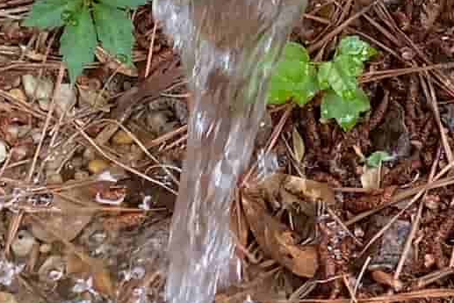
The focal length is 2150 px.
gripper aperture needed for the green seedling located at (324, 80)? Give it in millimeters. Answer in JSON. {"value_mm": 33}
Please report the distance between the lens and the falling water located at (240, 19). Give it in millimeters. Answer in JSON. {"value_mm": 801}
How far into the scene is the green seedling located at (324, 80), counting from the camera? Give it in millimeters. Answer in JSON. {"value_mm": 808}
